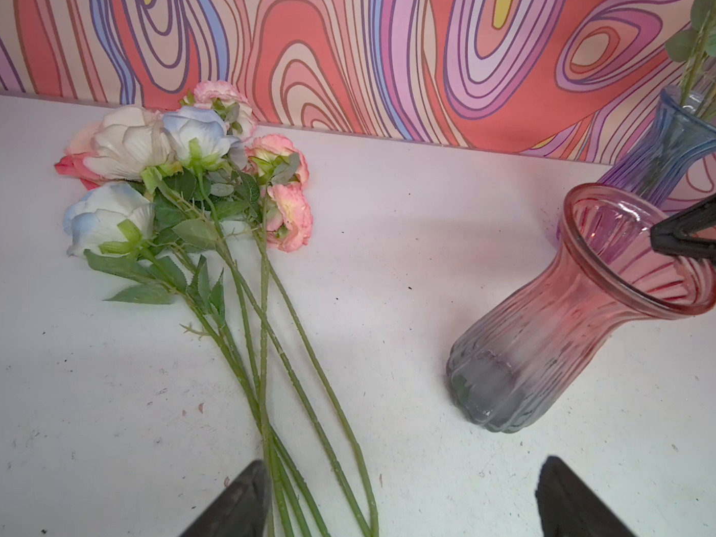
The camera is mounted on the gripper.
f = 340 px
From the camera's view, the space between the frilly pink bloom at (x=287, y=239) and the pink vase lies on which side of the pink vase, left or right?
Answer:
Left
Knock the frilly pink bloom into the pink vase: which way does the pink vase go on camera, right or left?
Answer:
Right
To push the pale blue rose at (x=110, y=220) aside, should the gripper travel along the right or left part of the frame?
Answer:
Left
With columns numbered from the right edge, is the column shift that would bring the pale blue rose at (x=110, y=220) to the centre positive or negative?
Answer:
Negative
